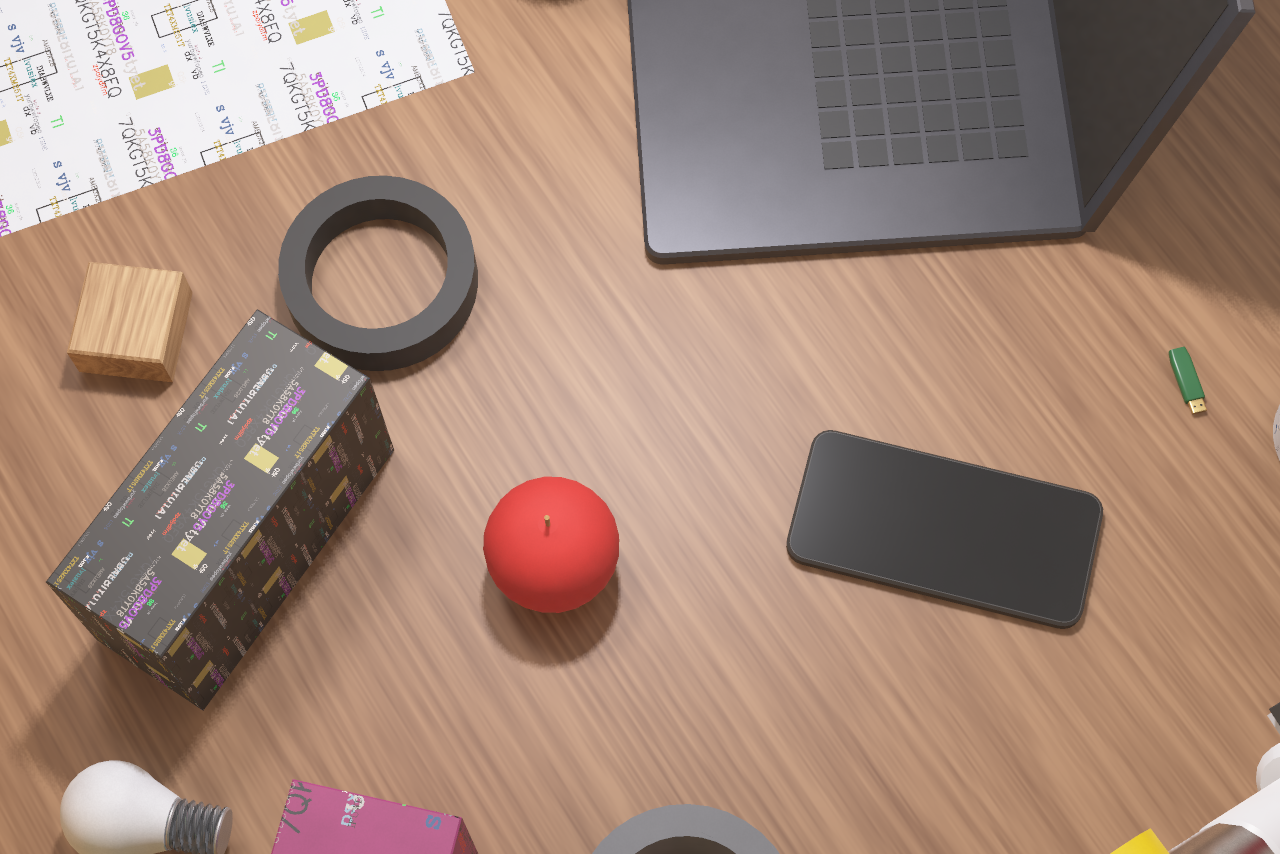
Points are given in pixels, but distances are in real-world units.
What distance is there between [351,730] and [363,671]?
0.101 feet

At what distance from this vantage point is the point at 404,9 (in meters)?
1.269

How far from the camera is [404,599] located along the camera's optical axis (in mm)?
1141

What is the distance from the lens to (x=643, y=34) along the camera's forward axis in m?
1.246

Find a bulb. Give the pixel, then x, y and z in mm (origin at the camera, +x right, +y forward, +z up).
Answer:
(137, 815), at (-238, 1060, -184)

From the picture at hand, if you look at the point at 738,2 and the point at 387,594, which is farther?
the point at 738,2

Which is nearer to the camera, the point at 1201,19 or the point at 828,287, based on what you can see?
the point at 1201,19

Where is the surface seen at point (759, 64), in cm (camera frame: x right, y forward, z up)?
(6.6, 123.8, 20.1)

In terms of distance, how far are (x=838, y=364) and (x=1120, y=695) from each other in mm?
225

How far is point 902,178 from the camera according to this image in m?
1.211

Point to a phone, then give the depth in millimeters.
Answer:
(946, 529), 1141 millimeters

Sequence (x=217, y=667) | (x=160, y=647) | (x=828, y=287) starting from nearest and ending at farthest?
(x=160, y=647) < (x=217, y=667) < (x=828, y=287)

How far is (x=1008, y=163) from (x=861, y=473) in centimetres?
19.7

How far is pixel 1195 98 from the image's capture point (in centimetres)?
123.9

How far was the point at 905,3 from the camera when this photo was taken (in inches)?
49.24

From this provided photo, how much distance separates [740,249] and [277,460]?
28.5 centimetres

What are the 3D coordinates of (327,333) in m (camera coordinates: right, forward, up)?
(-0.164, 1.170, 0.049)

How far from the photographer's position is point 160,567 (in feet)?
3.428

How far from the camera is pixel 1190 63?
1.053 metres
